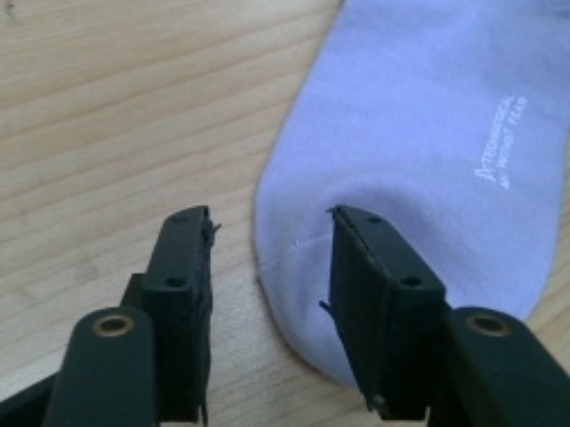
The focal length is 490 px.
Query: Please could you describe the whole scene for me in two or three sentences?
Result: A black two-fingered gripper reaches in from the bottom of the view, with its jaws apart. Beneath it, a lavender sock with small white lettering lies flat on a light wooden surface, and one of the jaws is over the sock.
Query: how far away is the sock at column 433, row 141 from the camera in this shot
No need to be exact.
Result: Maybe 156 mm.
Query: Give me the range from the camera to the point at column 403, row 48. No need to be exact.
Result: I'd estimate 171 mm.
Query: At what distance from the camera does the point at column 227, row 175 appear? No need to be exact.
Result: The point at column 227, row 175 sits about 142 mm away.
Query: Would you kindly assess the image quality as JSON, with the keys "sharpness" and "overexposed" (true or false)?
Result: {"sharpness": "somewhat soft", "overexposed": false}
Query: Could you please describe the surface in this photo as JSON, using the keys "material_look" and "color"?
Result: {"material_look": "wood with visible grain", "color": "light tan"}
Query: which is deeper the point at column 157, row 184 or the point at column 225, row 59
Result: The point at column 225, row 59 is farther.
